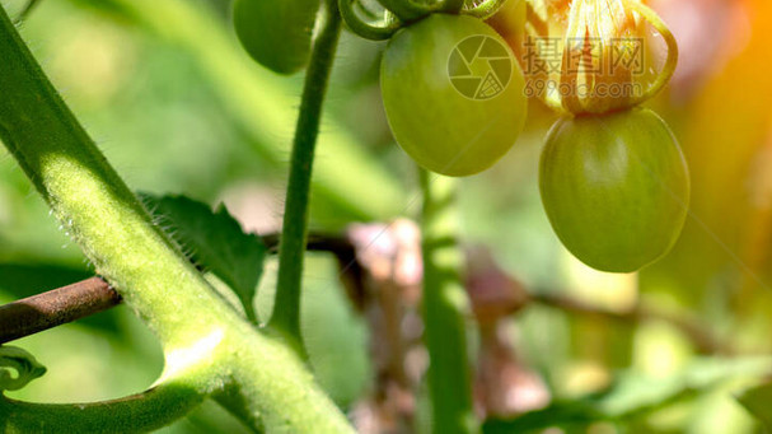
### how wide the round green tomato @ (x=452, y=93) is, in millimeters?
20mm

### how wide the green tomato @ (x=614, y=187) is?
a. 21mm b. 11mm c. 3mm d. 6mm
a. 21mm

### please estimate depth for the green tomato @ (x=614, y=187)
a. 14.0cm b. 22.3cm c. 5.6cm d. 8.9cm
b. 22.3cm

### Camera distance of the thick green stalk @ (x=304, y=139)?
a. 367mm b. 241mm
b. 241mm

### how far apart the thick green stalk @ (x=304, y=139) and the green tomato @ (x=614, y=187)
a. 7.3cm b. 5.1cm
b. 5.1cm

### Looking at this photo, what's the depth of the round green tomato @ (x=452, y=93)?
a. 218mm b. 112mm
a. 218mm

